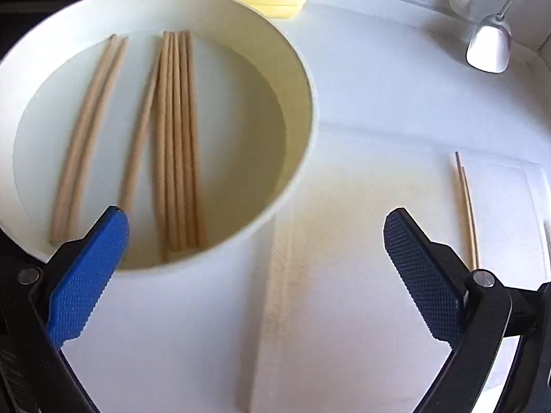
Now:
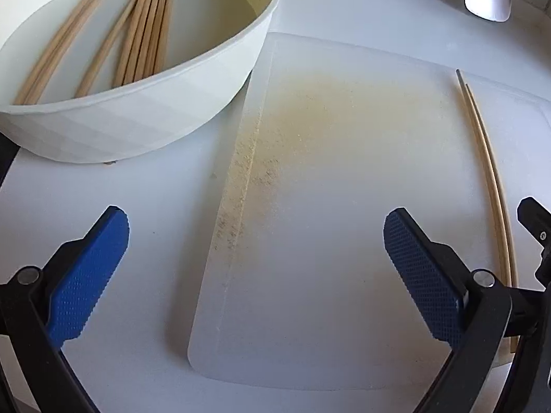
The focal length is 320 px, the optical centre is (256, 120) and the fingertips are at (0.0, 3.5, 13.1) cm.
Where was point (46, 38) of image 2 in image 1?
[66, 124]
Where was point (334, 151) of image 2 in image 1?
[351, 251]
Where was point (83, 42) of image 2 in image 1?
[109, 131]
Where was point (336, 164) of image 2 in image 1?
[353, 263]
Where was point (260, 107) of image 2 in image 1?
[290, 213]
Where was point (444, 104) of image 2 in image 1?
[442, 191]
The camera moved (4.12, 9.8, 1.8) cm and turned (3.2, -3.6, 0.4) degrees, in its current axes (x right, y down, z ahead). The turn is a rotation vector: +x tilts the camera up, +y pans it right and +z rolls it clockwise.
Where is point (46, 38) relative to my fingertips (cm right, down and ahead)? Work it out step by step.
Match in image 1: (66, 124)
Lens distortion: too large to triangulate
Estimated depth: about 24.9 cm
Right of the camera: about -20.1 cm
Down from the camera: about -7.8 cm
Offset = (right, down, depth) - fingertips = (-20.1, -7.8, 24.9) - (0.0, 3.5, 13.1) = (-20.1, -11.3, 11.8) cm
Between the fingers? no
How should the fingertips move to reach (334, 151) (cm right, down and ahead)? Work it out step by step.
Match in image 1: (351, 251)
Lens distortion: too large to triangulate
Estimated depth: about 20.6 cm
Right of the camera = (x - centre x) * depth / focal length = (334 - 256) * 20.6 / 320 = 5.0 cm
Down from the camera = (y - centre y) * depth / focal length = (151 - 120) * 20.6 / 320 = 2.0 cm
Offset = (right, down, depth) - fingertips = (5.0, 2.0, 20.6) - (0.0, 3.5, 13.1) = (5.0, -1.5, 7.5) cm
Between the fingers? no
